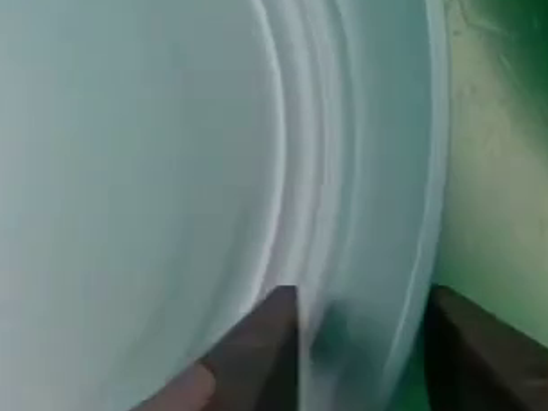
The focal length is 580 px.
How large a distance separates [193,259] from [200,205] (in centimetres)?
1.2

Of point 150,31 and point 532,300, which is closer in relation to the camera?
point 532,300

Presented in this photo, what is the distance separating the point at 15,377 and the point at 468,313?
0.104 m

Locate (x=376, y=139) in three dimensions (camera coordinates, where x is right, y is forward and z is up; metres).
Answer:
(0.021, 0.120, 0.014)

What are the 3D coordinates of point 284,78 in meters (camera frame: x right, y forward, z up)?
(0.003, 0.131, 0.028)

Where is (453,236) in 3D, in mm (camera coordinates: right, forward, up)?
(36, 115, -6)

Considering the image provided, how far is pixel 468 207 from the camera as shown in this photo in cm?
11.5

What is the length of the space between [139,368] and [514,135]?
0.306ft

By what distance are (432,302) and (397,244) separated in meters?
0.017

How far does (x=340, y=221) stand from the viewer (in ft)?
0.397

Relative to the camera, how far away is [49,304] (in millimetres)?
137

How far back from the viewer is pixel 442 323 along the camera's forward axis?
0.092 metres

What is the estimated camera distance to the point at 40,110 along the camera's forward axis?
14.8cm

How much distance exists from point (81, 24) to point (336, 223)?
0.271 feet

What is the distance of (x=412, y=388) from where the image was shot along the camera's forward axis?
0.112m

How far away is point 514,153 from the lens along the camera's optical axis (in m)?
0.114

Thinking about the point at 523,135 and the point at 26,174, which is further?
the point at 26,174

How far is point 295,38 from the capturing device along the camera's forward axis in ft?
0.432

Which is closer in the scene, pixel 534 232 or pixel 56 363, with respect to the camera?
pixel 534 232

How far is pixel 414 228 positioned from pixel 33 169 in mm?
93

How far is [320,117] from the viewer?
4.99 inches
